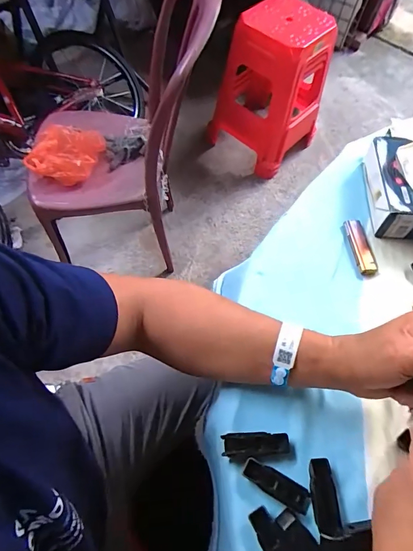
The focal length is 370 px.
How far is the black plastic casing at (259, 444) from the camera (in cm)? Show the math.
Edges: (224, 445), (289, 442)
True size ≈ 6.6 cm
Size in pixels = √((289 − 224)² + (445 − 442)²) = 65 px
Depth = focal length × true size ÷ size in pixels = 370 × 6.6 ÷ 65 = 37.6 cm
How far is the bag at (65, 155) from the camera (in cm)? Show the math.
Edges: (95, 130), (63, 185)
True size ≈ 17.6 cm
Size in pixels = √((95 − 63)² + (185 − 130)²) = 64 px
Depth = focal length × true size ÷ size in pixels = 370 × 17.6 ÷ 64 = 101.8 cm
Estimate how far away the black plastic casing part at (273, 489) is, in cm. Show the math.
Edges: (245, 466), (309, 506)
True size ≈ 7.3 cm
Size in pixels = √((309 − 245)² + (506 − 466)²) = 75 px
Depth = focal length × true size ÷ size in pixels = 370 × 7.3 ÷ 75 = 36.0 cm
